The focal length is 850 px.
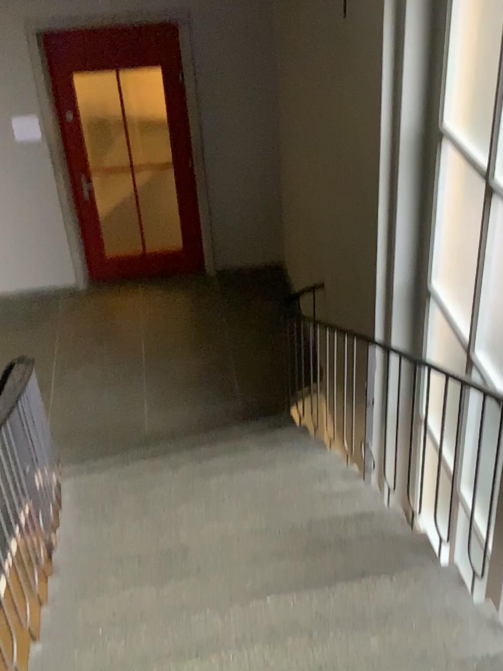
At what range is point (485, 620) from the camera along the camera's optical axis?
288 cm

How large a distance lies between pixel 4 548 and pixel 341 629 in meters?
1.17

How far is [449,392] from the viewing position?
127 inches

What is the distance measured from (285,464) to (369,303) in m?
1.02

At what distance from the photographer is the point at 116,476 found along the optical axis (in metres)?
4.75

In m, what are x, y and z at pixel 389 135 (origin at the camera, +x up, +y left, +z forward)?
(1.02, -0.71, 4.30)

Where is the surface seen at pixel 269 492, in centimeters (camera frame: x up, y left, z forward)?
(-81, -9, 441)

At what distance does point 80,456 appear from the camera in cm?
496

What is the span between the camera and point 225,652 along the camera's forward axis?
2.88 meters

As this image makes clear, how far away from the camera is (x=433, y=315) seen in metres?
4.56

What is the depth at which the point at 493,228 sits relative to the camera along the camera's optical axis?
3457mm

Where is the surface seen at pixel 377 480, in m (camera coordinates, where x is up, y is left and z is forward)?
(-0.73, -0.64, 4.31)

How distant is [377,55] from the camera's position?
4.04 m

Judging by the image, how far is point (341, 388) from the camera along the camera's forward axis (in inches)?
188

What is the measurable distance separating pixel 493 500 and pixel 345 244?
7.36 feet
